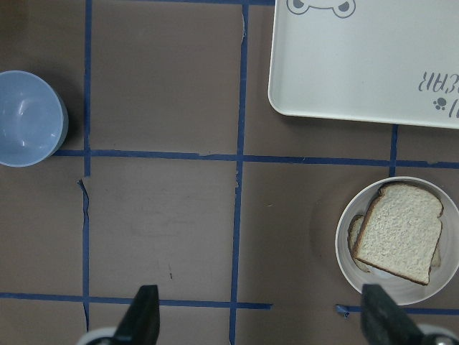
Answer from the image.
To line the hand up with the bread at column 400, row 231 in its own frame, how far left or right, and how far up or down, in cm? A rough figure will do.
23 centimetres right, 6 centimetres down
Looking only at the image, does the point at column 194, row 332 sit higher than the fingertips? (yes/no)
no
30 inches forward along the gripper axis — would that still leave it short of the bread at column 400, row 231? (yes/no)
no
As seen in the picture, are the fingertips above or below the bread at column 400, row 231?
below
